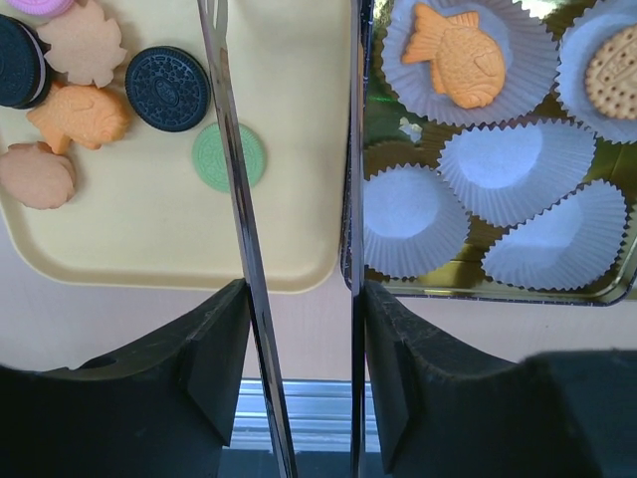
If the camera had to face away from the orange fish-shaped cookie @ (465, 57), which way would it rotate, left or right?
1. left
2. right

1. left

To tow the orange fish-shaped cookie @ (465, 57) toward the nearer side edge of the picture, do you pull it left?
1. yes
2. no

2. no

